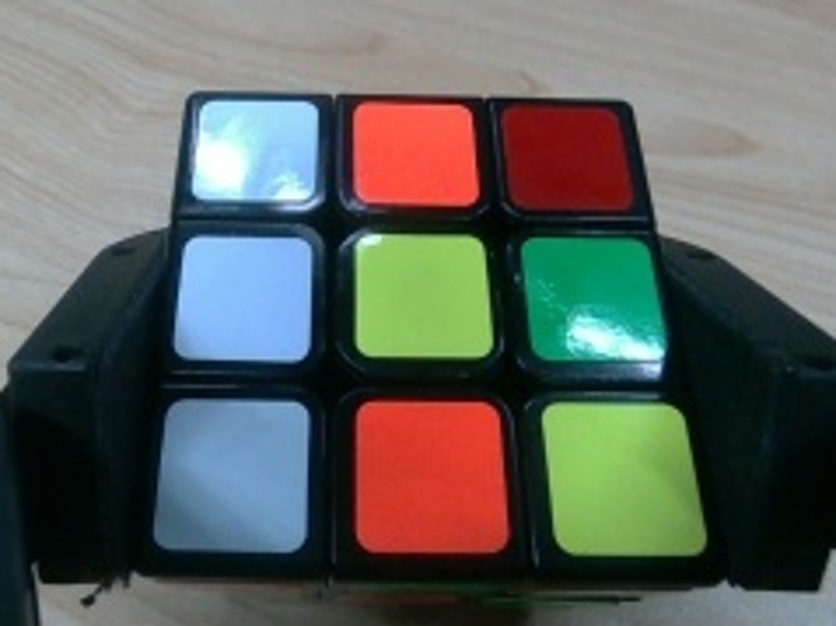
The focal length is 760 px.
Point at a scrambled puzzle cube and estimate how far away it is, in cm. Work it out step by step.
Position in the image: (421, 323)
Edge pixels: (162, 340), (672, 348)
Apparent size = √((672 - 162)² + (348 - 340)²) = 510 px
True size ≈ 5.8 cm
Depth = focal length · true size / apparent size = 760 · 5.8 / 510 = 8.6 cm
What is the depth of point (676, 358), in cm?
8.5
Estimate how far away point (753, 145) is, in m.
0.174
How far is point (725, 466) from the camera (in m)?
0.077
